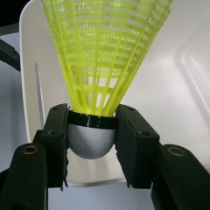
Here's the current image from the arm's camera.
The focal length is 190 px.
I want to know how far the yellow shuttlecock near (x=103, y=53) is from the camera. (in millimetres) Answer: Depth: 73 millimetres.
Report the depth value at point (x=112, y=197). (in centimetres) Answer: The depth is 24.9 centimetres.
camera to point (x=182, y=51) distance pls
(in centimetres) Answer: Point (x=182, y=51) sits about 33.2 centimetres away.
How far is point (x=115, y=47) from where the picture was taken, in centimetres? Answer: Point (x=115, y=47) sits about 7.3 centimetres away.
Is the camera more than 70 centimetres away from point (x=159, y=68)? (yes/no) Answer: no
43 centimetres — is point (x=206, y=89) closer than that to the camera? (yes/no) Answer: yes
